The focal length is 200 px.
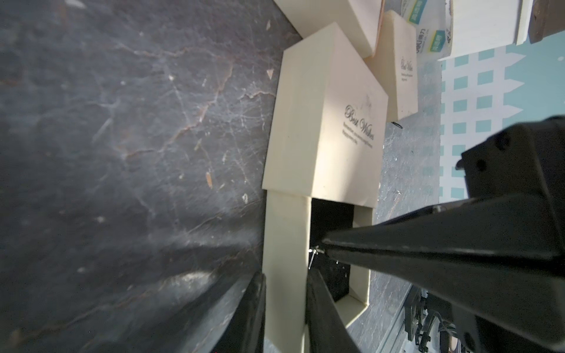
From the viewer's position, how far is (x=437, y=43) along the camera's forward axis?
274 mm

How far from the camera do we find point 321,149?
0.312ft

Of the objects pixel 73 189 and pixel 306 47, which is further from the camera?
pixel 306 47

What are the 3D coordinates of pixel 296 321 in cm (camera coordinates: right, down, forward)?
(0.5, 6.7, 9.4)

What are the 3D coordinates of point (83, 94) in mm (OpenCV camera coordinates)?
(-62, -22, 61)

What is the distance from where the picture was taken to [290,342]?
0.310 ft

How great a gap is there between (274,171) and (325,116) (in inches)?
1.48

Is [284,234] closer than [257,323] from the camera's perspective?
No

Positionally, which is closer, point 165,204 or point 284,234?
point 165,204

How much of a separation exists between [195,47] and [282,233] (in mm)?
89

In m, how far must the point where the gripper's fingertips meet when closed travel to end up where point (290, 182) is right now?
0.046

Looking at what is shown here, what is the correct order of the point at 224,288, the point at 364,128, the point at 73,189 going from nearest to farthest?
the point at 73,189 < the point at 224,288 < the point at 364,128

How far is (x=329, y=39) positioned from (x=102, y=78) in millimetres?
96

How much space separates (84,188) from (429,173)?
1.882 ft

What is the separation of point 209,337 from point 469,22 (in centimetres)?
55.7

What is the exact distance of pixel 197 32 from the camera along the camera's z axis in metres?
0.084

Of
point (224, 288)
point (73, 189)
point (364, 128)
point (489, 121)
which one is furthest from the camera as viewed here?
point (489, 121)

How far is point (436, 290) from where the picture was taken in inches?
3.26

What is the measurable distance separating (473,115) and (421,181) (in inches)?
13.12

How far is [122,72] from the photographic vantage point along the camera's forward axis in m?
0.067

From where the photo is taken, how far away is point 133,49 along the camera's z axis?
69mm

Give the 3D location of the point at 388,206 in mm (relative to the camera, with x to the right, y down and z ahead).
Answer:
(139, 44, 264)

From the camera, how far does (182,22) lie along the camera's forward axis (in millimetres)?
80

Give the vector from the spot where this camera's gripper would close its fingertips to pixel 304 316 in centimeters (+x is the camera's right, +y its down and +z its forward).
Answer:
(0.9, 1.3, -0.3)

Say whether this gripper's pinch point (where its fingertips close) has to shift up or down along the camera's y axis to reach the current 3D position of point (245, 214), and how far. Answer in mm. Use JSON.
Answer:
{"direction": "up", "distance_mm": 29}

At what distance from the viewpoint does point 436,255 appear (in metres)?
0.086

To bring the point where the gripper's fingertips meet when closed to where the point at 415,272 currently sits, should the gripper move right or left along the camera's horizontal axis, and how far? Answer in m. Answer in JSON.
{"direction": "right", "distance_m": 0.057}
